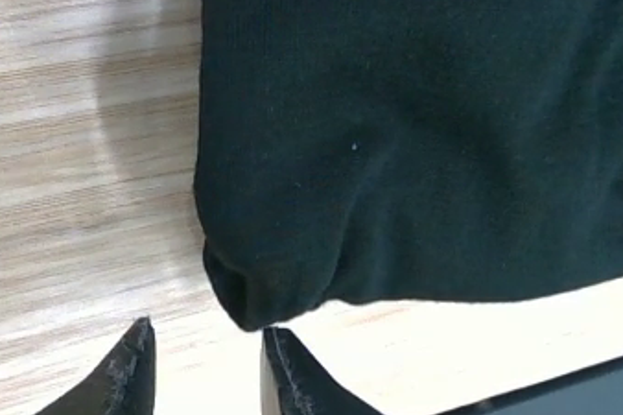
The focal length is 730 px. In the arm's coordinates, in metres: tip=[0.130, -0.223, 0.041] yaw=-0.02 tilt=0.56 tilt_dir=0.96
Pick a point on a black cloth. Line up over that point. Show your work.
Black cloth: at (511, 37)
Where the gripper would land: (168, 274)
Error right in the image ≈ 0.076 m
Error up in the image ≈ 0.056 m
Image right, in the arm's axes = (cos(yaw), sin(yaw)) = (cos(-0.02), sin(-0.02)) = (1.000, -0.020)
Image up, in the arm's axes = (-sin(yaw), cos(yaw)) = (0.020, 1.000)
Move = error right × image right + error up × image up = 0.076 × (1.000, -0.020) + 0.056 × (0.020, 1.000) = (0.077, 0.054) m
Target = tip + move = (0.130, -0.223) + (0.077, 0.054) = (0.207, -0.169) m
Length of the move = √(0.077² + 0.054²) = 0.094 m
Lined up to begin with (within 0.02 m)? 0.094 ≥ 0.02, so no
